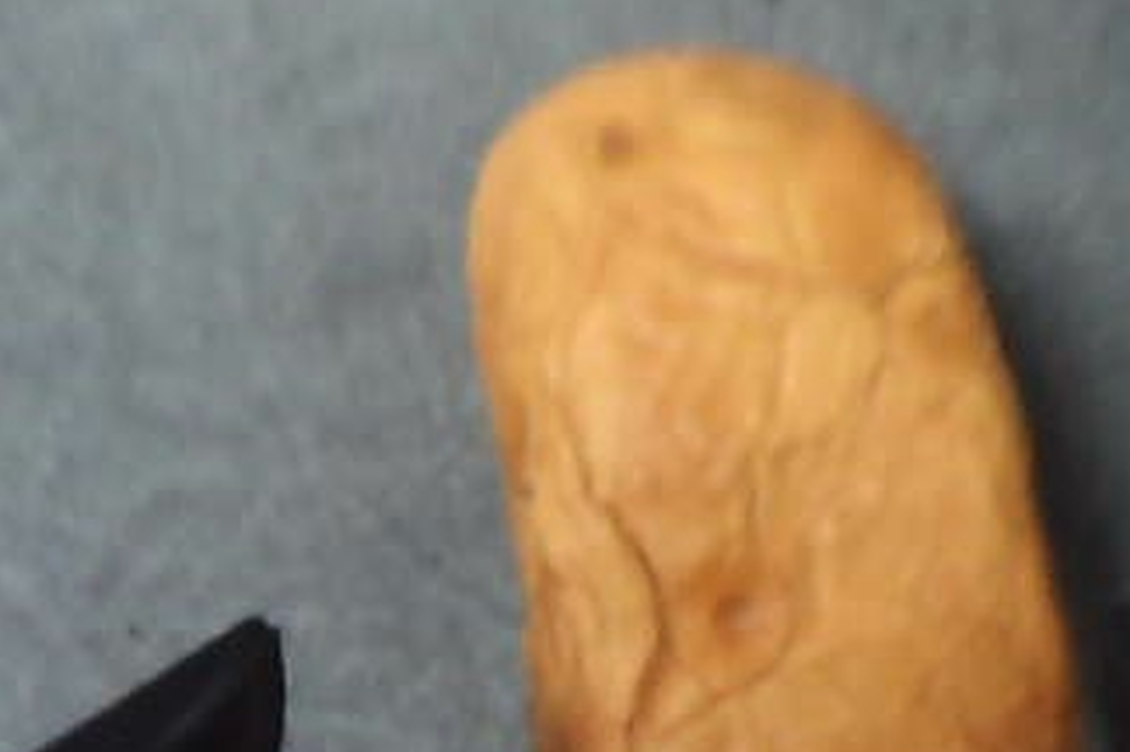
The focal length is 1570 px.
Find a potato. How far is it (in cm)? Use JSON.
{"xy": [806, 704], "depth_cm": 12.3}
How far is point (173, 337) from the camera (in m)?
0.184
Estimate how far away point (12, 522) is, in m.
0.177
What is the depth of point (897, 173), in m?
0.144
